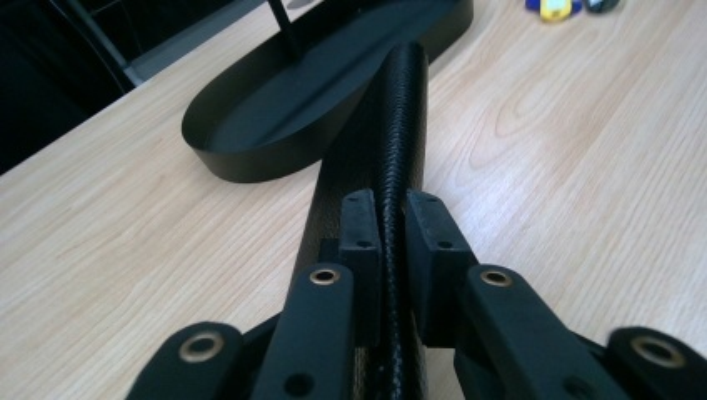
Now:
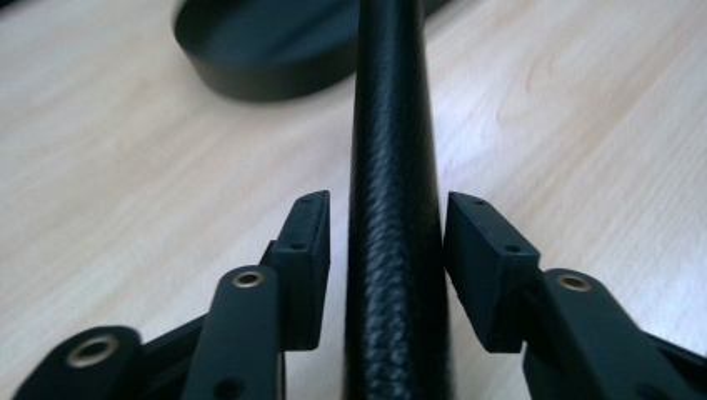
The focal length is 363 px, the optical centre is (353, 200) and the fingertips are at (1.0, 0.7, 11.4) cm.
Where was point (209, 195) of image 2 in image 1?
[211, 270]
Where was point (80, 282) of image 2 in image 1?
[94, 363]
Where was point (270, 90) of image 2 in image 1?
[268, 170]
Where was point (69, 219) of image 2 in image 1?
[90, 305]
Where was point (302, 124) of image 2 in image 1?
[295, 195]
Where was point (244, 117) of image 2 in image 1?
[244, 196]
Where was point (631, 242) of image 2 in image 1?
[614, 266]
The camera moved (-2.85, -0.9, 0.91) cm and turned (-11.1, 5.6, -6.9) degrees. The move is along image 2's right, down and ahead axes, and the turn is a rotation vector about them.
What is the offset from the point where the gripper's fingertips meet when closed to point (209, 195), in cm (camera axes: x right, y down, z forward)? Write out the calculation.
Same point in image 1: (211, 270)
Lens distortion: small
Corrected for the turn = (211, 270) rotated by (11.1, -5.6, 6.9) degrees = (167, 180)
Disparity in x = 167 − 209 = -42 px
Pixels from centre = 167 − 353 = -186 px
Depth = (focal length × move right − pixels from centre × move ahead) / disparity = (363 × (-2.85) − (-186) × 0.91) / (-42) = (-1034.55 − (-169.26)) / (-42) = -865.29 / (-42) = 20.6 cm
Right of the camera = (x − centre x) × depth / focal length = (209 − 353) × 20.6 / 363 = -8.2 cm
Down from the camera = (y − centre y) × depth / focal length = (195 − 200) × 20.6 / 363 = -0.3 cm
From the fingertips = (right, down, depth) − fingertips = (-8.2, -0.3, 20.6) − (1.0, 0.7, 11.4) = (-9.2, -1.0, 9.2) cm
Between the fingers? no
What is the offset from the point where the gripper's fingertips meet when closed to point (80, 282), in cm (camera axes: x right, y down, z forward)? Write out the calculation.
Same point in image 1: (94, 363)
Lens distortion: small
Corrected for the turn = (94, 363) rotated by (11.1, -5.6, 6.9) degrees = (40, 260)
Disparity in x = 40 − 80 = -40 px
Pixels from centre = 40 − 353 = -313 px
Depth = (focal length × move right − pixels from centre × move ahead) / disparity = (363 × (-2.85) − (-313) × 0.91) / (-40) = (-1034.55 − (-284.83)) / (-40) = -749.72 / (-40) = 18.7 cm
Right of the camera ≈ -14.3 cm
Down from the camera ≈ 4.3 cm
From the fingertips = (right, down, depth) − fingertips = (-14.3, 4.3, 18.7) − (1.0, 0.7, 11.4) = (-15.3, 3.6, 7.3) cm
Between the fingers? no
